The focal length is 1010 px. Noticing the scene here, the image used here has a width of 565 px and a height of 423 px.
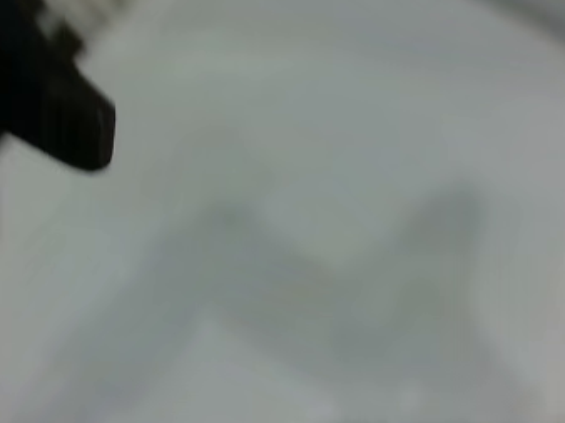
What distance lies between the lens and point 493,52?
657mm

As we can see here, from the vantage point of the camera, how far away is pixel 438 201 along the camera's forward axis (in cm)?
62.1

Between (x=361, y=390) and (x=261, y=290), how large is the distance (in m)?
0.106

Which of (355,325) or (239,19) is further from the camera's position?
(239,19)

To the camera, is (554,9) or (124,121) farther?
(124,121)

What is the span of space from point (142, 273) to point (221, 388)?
12.4 cm

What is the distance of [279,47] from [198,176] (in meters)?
0.115

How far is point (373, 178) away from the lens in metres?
0.655

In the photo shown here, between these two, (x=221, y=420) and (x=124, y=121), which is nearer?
(x=221, y=420)

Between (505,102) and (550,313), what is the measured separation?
14.6cm

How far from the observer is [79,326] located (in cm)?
72.4

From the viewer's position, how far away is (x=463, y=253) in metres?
0.595

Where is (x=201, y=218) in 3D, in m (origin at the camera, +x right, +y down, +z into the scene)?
(-0.057, 0.005, 0.714)

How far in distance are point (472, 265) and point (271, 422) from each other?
14.9 cm

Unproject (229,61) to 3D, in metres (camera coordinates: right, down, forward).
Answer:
(-0.040, -0.116, 0.782)

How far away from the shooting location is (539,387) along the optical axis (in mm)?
534

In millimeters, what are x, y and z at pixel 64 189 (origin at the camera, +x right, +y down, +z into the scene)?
(-175, -18, 808)

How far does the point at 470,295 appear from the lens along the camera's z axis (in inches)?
22.82

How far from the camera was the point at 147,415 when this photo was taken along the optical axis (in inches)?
25.68

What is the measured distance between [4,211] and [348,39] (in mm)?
321

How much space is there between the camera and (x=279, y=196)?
0.687 meters
